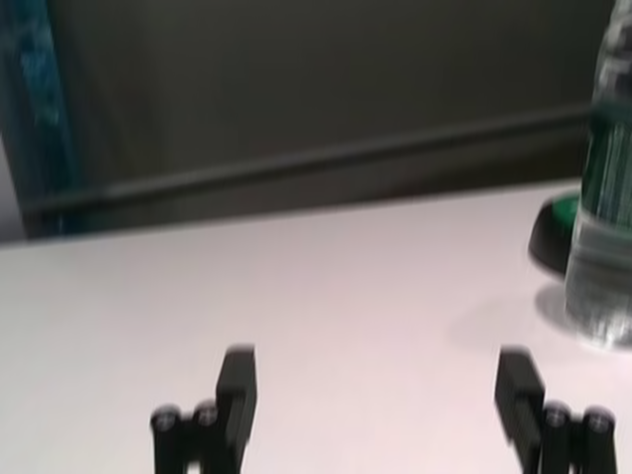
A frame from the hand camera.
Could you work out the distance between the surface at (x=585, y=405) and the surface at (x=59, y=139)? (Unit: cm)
It comes to 73.2 cm.
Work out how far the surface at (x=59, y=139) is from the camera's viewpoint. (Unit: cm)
Estimated at 81.3 cm.
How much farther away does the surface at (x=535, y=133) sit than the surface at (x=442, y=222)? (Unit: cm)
54.2 cm farther.
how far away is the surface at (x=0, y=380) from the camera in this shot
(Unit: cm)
Roughly 32.4 cm.
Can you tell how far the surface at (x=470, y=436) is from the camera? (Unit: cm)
It's roughly 26.8 cm from the lens.
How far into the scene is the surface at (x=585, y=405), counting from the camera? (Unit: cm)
It's about 28.0 cm away.
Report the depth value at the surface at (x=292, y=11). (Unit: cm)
Close to 82.9 cm.
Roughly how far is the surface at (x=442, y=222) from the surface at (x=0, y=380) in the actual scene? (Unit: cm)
My estimate is 30.0 cm.
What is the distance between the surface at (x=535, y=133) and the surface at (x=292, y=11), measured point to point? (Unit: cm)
45.3 cm
